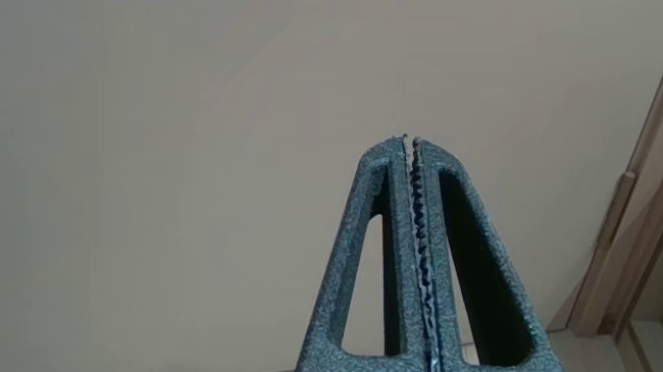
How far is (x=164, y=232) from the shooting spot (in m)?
0.760

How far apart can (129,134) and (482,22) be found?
0.381m

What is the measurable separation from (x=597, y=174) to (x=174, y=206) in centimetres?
53.0

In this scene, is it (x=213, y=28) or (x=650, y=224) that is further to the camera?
(x=650, y=224)

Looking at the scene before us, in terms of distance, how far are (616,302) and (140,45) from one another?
0.784 meters

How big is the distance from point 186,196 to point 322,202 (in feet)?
0.515

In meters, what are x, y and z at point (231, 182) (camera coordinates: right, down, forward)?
(-0.113, -0.004, 0.739)

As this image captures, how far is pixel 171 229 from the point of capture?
0.760 meters

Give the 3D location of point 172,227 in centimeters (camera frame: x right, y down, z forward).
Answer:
(-18.2, 4.8, 75.9)

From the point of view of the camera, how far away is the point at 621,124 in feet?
2.633

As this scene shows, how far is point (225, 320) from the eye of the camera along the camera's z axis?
2.814 feet

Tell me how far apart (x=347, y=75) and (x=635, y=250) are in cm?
52.6

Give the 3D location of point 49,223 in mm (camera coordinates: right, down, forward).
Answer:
(-308, 41, 723)

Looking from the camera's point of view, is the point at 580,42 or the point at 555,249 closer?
the point at 580,42

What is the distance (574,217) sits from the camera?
88.8cm

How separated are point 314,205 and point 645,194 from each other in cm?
44.8

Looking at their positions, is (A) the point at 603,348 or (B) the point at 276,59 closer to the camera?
(B) the point at 276,59

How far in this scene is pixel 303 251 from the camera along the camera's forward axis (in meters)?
0.817

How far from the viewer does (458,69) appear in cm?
70.9

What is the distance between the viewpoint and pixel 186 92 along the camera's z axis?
26.27 inches

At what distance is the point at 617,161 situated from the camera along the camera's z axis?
0.842m
